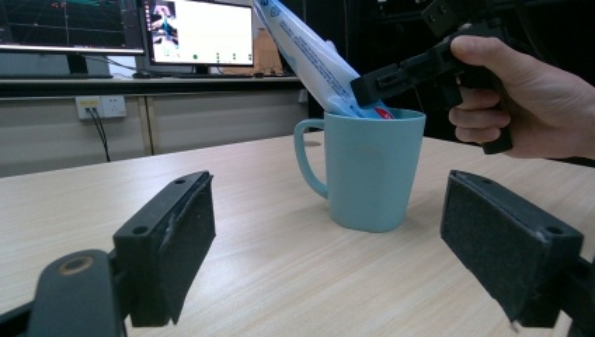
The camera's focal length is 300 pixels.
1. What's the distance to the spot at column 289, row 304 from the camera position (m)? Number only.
0.185
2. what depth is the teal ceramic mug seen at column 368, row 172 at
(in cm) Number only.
25.1
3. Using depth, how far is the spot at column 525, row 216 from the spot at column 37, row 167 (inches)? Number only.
58.1
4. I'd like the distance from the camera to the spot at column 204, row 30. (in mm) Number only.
1651
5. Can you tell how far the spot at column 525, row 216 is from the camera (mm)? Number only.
69
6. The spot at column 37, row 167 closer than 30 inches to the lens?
No.
